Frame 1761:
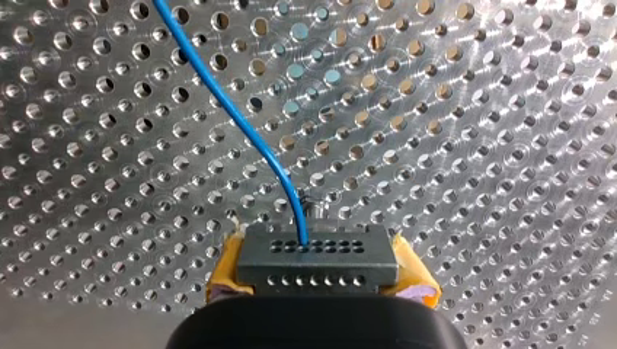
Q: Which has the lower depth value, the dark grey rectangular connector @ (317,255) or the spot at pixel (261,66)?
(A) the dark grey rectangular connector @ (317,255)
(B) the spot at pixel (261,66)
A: A
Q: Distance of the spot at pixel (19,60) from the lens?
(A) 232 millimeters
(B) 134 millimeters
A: A
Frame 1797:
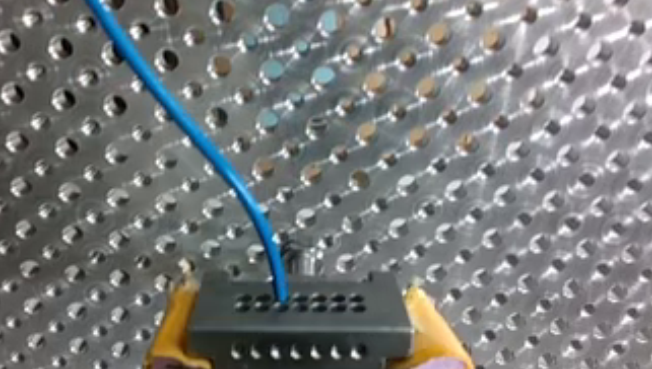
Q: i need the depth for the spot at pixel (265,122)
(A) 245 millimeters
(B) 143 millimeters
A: A
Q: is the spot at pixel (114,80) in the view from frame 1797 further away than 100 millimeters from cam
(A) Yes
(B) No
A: A
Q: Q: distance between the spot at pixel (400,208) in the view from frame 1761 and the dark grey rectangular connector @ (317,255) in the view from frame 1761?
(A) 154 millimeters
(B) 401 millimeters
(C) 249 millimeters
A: A
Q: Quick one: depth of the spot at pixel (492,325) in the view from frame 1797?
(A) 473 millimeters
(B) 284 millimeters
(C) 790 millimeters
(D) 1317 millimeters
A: B
